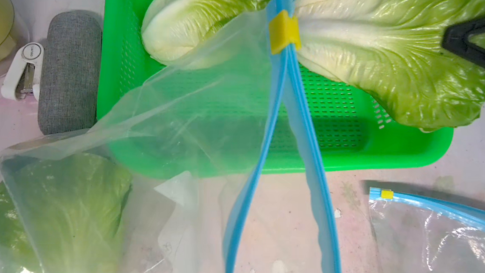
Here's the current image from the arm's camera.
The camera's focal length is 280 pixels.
Someone directly in front of the camera, looking back at it, wants to face the bag at x=108, y=217. Should they turn left or right? Answer: right
Is the small white clip at x=21, y=82 lost if only the left half of the frame is kept? Answer: no
